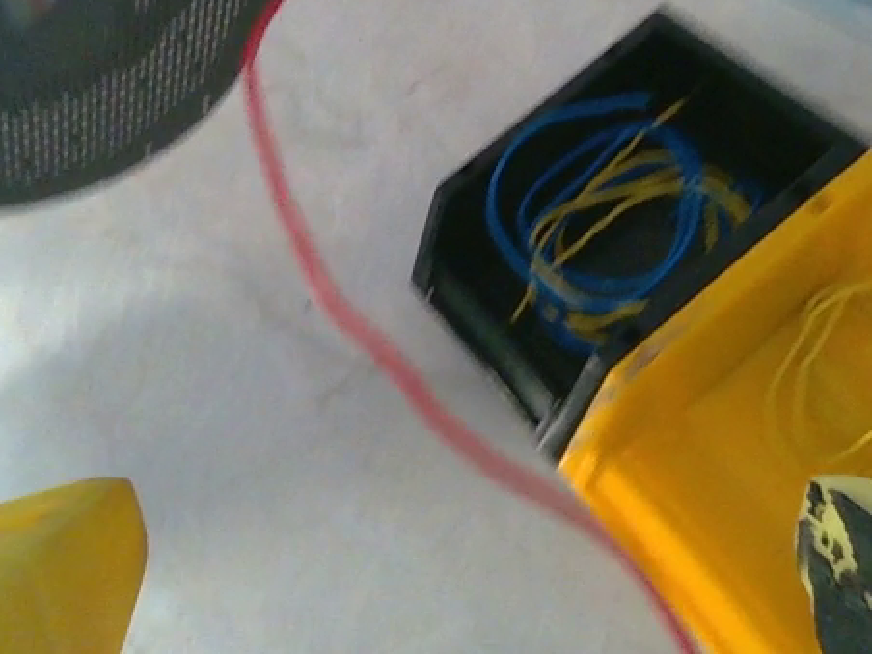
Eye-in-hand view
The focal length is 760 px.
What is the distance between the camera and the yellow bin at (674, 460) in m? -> approx. 0.335 meters
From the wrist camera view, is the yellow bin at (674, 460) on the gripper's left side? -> nope
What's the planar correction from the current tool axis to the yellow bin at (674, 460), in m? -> right: 0.093 meters; down: 0.166 meters
